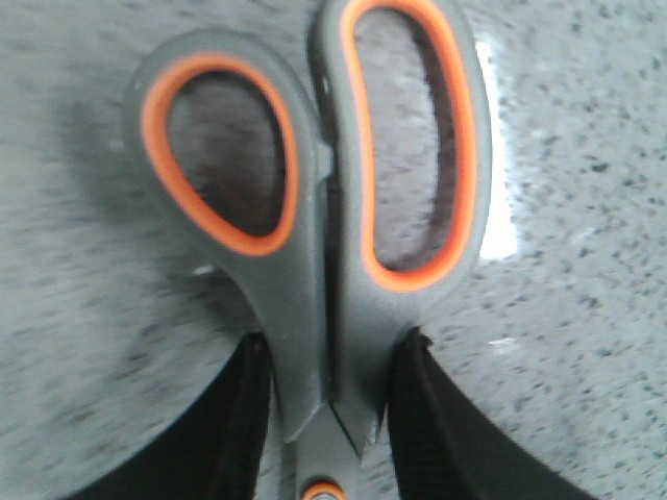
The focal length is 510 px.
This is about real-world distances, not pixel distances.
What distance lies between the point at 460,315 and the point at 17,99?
12.2 cm

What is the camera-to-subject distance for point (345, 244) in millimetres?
111

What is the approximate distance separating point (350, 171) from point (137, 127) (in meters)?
0.05

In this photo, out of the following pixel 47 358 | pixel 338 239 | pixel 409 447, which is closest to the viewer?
pixel 409 447

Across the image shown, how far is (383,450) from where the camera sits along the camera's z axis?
0.14m

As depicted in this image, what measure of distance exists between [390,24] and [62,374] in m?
0.12

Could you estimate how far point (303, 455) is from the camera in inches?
4.70

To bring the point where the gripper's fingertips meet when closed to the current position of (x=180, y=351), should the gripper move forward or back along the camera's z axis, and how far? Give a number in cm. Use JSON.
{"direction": "forward", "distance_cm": 1.9}

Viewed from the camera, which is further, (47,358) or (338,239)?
(47,358)

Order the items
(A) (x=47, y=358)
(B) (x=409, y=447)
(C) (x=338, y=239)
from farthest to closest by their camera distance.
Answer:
(A) (x=47, y=358) → (C) (x=338, y=239) → (B) (x=409, y=447)

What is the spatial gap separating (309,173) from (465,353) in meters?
0.07

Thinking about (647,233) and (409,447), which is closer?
(409,447)

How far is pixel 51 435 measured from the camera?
0.462ft

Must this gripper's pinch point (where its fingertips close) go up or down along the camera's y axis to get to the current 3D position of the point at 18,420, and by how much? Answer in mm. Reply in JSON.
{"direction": "down", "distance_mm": 19}

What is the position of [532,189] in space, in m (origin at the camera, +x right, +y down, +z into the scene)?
(0.048, -0.010, 0.126)

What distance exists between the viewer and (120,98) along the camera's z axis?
0.410 ft

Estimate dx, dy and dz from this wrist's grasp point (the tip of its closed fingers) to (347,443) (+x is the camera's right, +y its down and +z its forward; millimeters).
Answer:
(3, 16, 2)

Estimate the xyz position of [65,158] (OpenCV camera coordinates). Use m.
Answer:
(-0.066, -0.017, 0.128)

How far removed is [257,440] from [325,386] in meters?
0.03

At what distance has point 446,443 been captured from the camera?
7.4cm

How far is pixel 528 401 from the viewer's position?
135 mm

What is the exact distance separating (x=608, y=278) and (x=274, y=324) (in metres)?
0.08

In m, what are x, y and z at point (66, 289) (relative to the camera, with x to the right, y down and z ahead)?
(-0.069, 0.015, 0.134)

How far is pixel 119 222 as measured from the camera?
130 millimetres

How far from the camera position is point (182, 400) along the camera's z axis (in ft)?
0.45

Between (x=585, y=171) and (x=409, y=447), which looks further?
(x=585, y=171)

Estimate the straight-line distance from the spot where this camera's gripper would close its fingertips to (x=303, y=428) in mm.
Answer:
14
